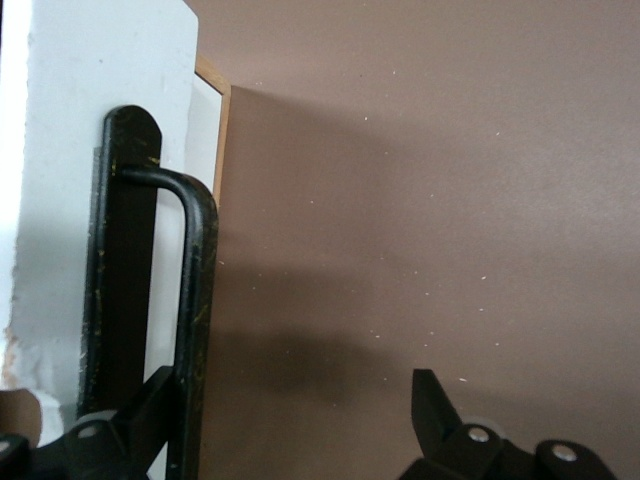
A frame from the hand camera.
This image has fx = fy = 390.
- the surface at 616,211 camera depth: 9.4 inches
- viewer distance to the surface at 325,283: 11.0 inches
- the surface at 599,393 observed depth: 9.6 inches
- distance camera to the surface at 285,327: 11.3 inches
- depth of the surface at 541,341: 9.8 inches
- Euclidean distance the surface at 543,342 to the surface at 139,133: 10.2 inches
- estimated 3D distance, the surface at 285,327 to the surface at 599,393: 8.3 inches
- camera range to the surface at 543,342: 9.8 inches
